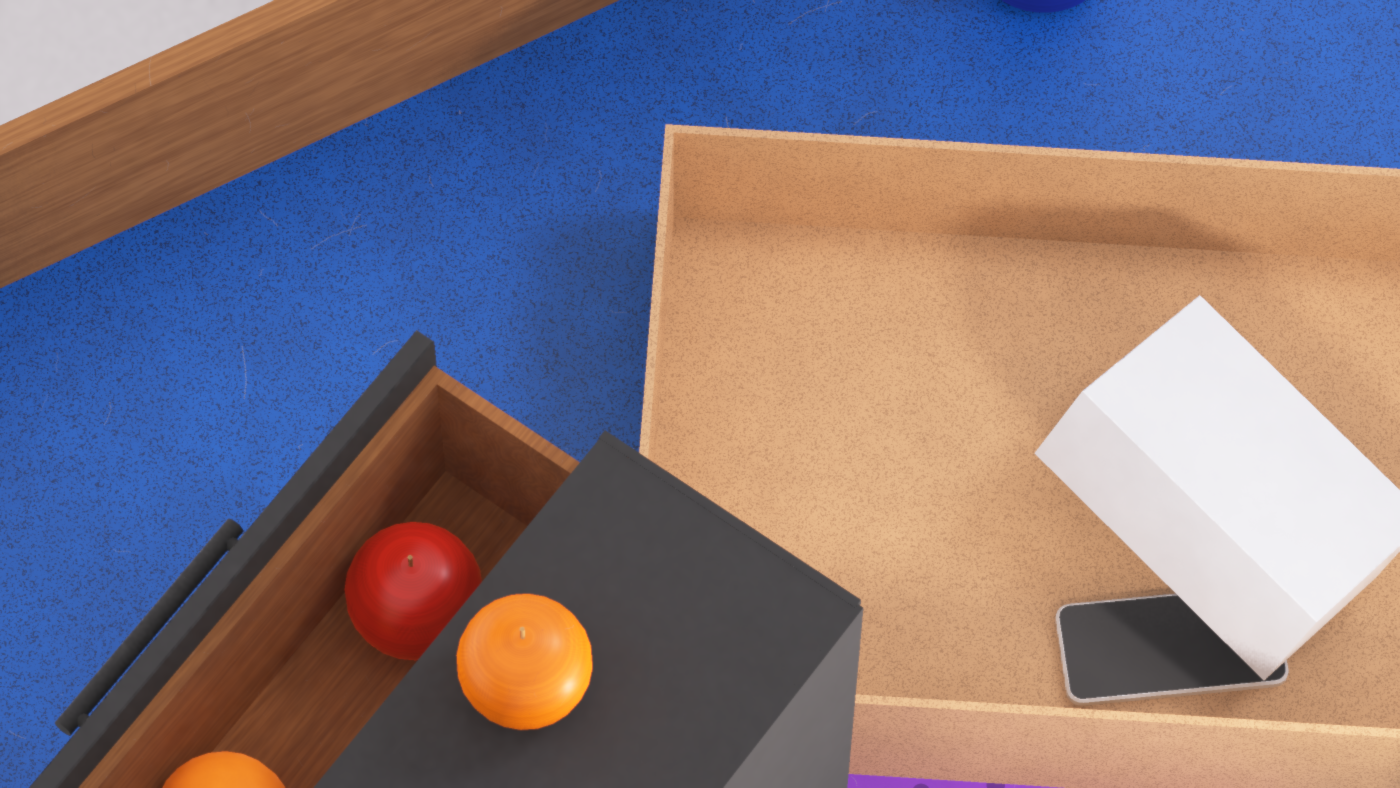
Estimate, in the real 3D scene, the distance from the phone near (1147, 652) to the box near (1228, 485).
Approximately 0.14 m.
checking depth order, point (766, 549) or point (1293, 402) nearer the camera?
It's point (766, 549).
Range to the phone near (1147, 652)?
Looks like 3.10 m.
